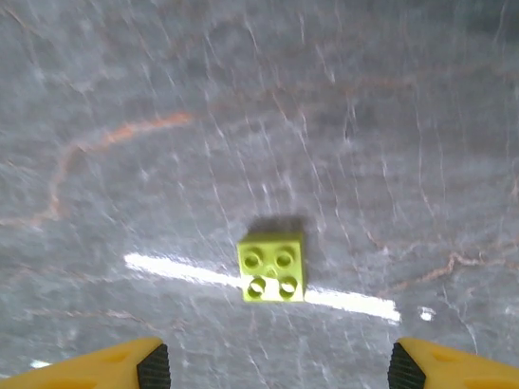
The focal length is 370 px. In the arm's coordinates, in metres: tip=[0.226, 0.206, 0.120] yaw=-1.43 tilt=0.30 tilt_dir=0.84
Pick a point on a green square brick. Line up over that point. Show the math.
Green square brick: at (271, 268)
Going straight down, the gripper lands at: (317, 237)
Gap right in the image ≈ -0.021 m
Gap up in the image ≈ -0.011 m
Image right, in the arm's axes = (cos(yaw), sin(yaw)) = (cos(-1.43), sin(-1.43)) = (0.140, -0.990)
Image up, in the arm's axes = (-sin(yaw), cos(yaw)) = (0.990, 0.140)
Move = gap right * image right + gap up * image up = -0.021 * (0.140, -0.990) + (-0.011) * (0.990, 0.140) = (-0.014, 0.019) m
Goal = tip + move = (0.226, 0.206) + (-0.014, 0.019) = (0.212, 0.225) m
Distance to move = sqrt((-0.014)^2 + 0.019^2) = 0.024 m
Already lined up (within 0.02 m)? 0.024 >= 0.02, so no
